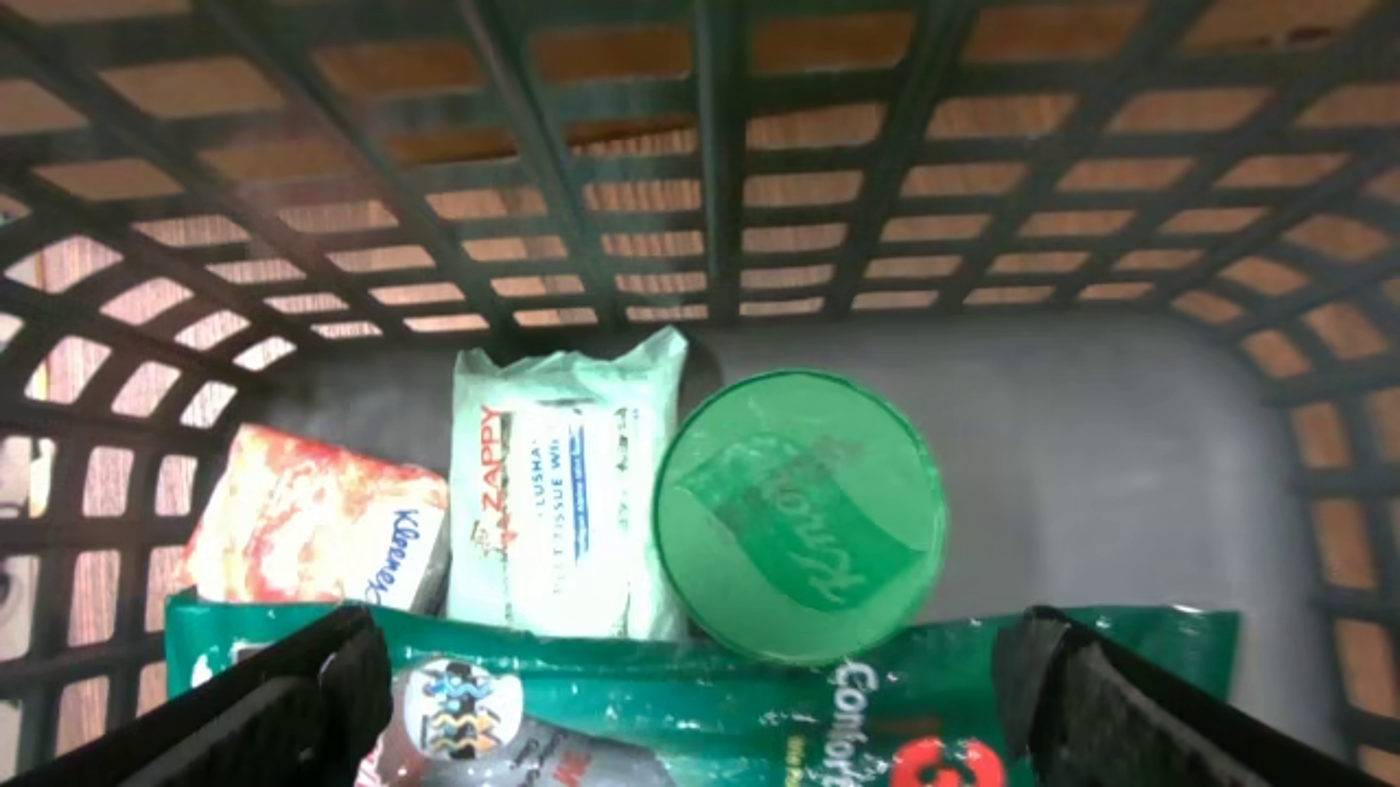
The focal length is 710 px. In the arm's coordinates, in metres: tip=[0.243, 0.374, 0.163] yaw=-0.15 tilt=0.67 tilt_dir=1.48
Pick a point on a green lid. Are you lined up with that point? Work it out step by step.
Green lid: at (799, 512)
Where the gripper would land if lowered vertically: (709, 608)
Error right in the picture ≈ 0.020 m
Error up in the picture ≈ 0.021 m
Picture right, in the arm's axes = (cos(yaw), sin(yaw)) = (cos(-0.15), sin(-0.15)) = (0.989, -0.149)
Picture up, in the arm's axes = (-sin(yaw), cos(yaw)) = (0.149, 0.989)
Move = error right * picture right + error up * picture up = 0.020 * (0.989, -0.149) + 0.021 * (0.149, 0.989) = (0.023, 0.018) m
Target = tip + move = (0.243, 0.374) + (0.023, 0.018) = (0.266, 0.392) m
Length of the move = sqrt(0.023^2 + 0.018^2) = 0.029 m
Lined up (within 0.02 m)? 0.029 >= 0.02, so no
